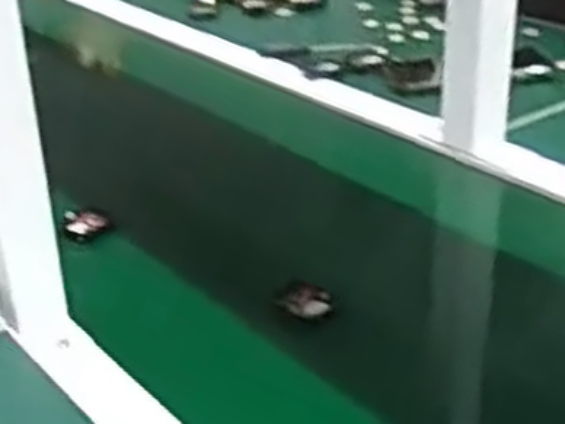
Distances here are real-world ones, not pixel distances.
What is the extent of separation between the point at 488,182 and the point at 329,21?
0.432m

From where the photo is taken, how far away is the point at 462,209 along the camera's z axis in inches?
39.89

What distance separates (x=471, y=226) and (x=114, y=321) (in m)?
0.419

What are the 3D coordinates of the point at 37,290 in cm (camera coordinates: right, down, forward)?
(-17.0, 5.4, 70.7)

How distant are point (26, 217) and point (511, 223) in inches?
19.34

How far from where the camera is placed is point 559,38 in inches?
47.96

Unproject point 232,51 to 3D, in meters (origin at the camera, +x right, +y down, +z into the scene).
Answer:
(-0.058, -0.178, 1.176)

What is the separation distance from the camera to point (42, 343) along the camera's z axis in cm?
70.6

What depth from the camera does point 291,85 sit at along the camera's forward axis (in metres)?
1.158

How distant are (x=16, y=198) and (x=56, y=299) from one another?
0.270 ft

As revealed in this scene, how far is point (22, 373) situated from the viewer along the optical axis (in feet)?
2.437

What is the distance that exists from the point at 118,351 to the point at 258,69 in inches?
21.65

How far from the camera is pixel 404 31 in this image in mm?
1289

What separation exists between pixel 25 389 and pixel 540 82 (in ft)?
2.199

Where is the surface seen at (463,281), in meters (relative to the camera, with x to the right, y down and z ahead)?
(0.172, 0.069, 1.046)

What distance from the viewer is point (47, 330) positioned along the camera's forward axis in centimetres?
71.0

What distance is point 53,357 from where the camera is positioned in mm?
705

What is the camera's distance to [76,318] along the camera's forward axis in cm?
72.0
